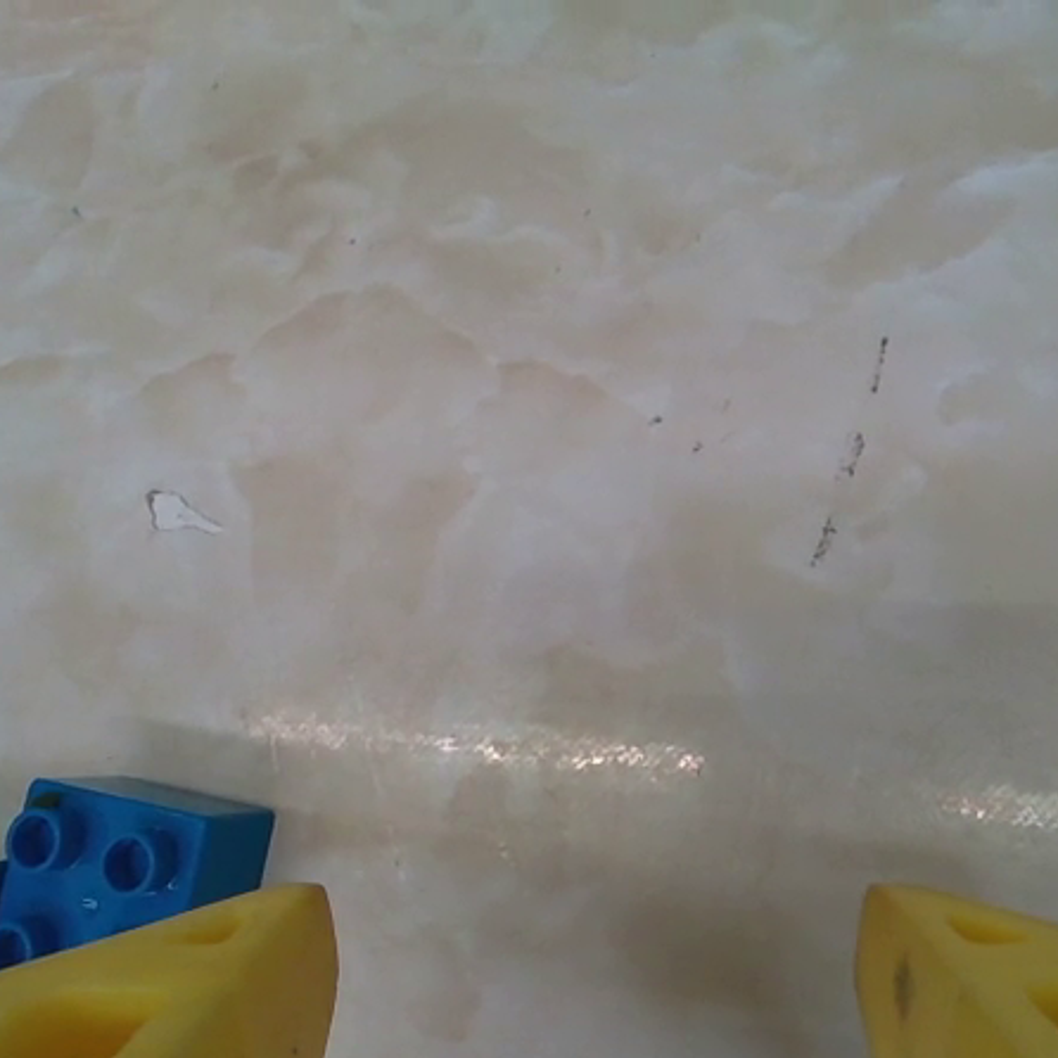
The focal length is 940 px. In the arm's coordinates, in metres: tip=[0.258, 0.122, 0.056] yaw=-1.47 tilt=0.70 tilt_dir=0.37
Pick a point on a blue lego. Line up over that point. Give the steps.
Blue lego: at (107, 855)
Going straight down, the gripper lands at: (665, 884)
Gap right in the picture ~ -0.076 m
Gap up in the picture ~ 0.005 m
Picture right, in the arm's axes = (cos(yaw), sin(yaw)) = (cos(-1.47), sin(-1.47)) = (0.101, -0.995)
Picture up, in the arm's axes = (-sin(yaw), cos(yaw)) = (0.995, 0.101)
Move = gap right * picture right + gap up * picture up = -0.076 * (0.101, -0.995) + 0.005 * (0.995, 0.101) = (-0.003, 0.076) m
New position = tip + move = (0.258, 0.122) + (-0.003, 0.076) = (0.255, 0.198) m
Length of the move = sqrt((-0.003)**2 + 0.076**2) = 0.076 m
Lined up before moving (within 0.02 m)? 0.076 >= 0.02, so no
